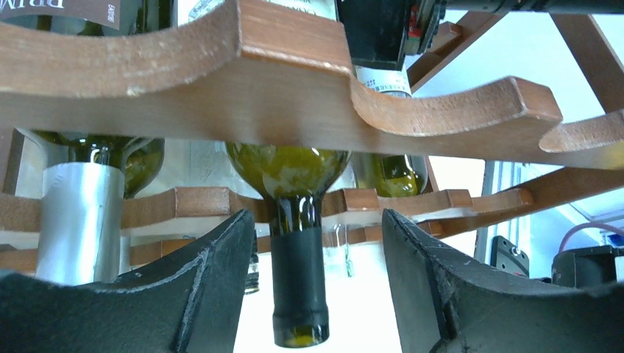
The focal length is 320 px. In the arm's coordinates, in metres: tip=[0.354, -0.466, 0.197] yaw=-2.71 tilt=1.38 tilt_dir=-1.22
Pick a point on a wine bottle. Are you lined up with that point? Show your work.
Wine bottle: pixel (297, 257)
Where the gripper would land if it went straight down: (308, 224)
Offset right in the picture ≈ -0.004 m
Offset up in the picture ≈ -0.016 m
Picture right, in the arm's axes = (cos(yaw), sin(yaw)) = (cos(-2.71), sin(-2.71)) = (-0.908, -0.418)
Picture up, in the arm's axes = (-sin(yaw), cos(yaw)) = (0.418, -0.908)
Move = offset right · picture right + offset up · picture up = -0.004 · (-0.908, -0.418) + (-0.016) · (0.418, -0.908) = (-0.003, 0.016) m
Target = tip + move = (0.354, -0.466) + (-0.003, 0.016) = (0.351, -0.450) m
Length of the move = √((-0.003)² + 0.016²) = 0.016 m
Lined up (within 0.02 m)? 0.016 < 0.02, so yes
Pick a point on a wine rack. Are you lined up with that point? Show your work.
Wine rack: pixel (293, 103)
Where the gripper would land if it went straight down: (308, 224)
Offset right in the picture ≈ -0.037 m
Offset up in the picture ≈ 0.001 m
Picture right, in the arm's axes = (cos(yaw), sin(yaw)) = (cos(-2.71), sin(-2.71)) = (-0.908, -0.418)
Picture up, in the arm's axes = (-sin(yaw), cos(yaw)) = (0.418, -0.908)
Move = offset right · picture right + offset up · picture up = -0.037 · (-0.908, -0.418) + 0.001 · (0.418, -0.908) = (0.034, 0.015) m
Target = tip + move = (0.354, -0.466) + (0.034, 0.015) = (0.388, -0.451) m
Length of the move = √(0.034² + 0.015²) = 0.037 m
Lined up (within 0.02 m)? 0.037 ≥ 0.02, so no
